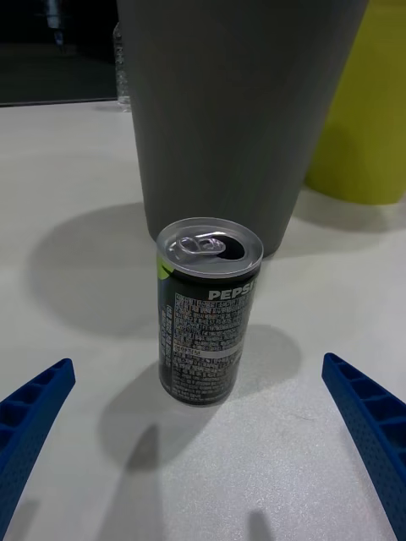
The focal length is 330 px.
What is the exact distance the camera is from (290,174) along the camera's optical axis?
28.1 cm

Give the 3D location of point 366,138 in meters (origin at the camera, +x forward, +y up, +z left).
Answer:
(0.410, 0.167, -0.205)

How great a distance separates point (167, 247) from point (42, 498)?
13.8cm

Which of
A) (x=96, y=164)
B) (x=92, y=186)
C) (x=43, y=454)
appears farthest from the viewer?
(x=96, y=164)

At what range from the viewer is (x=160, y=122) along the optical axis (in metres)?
0.252

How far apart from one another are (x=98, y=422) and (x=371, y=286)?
26.4 centimetres

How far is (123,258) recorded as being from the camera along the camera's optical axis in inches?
12.64

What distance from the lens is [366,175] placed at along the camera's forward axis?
1.430 ft

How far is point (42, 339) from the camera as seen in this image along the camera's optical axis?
23.8cm

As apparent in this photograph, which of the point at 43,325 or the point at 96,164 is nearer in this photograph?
the point at 43,325

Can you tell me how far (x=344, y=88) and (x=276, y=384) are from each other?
1.190 feet

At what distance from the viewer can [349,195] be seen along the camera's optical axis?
1.497ft

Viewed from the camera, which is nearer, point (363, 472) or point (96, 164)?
point (363, 472)

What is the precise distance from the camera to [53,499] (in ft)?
0.532

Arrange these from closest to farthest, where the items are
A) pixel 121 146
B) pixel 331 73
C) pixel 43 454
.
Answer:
pixel 43 454 → pixel 331 73 → pixel 121 146

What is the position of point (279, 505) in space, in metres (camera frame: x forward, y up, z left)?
(0.167, -0.118, -0.039)

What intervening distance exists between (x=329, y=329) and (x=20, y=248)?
29.2 centimetres

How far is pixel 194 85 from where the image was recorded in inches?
8.72

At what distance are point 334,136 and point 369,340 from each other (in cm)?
28.9

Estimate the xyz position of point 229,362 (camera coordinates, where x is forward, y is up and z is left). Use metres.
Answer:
(0.186, -0.050, -0.016)

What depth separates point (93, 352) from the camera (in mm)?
232

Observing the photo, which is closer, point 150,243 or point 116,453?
point 116,453

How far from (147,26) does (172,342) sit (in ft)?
0.653
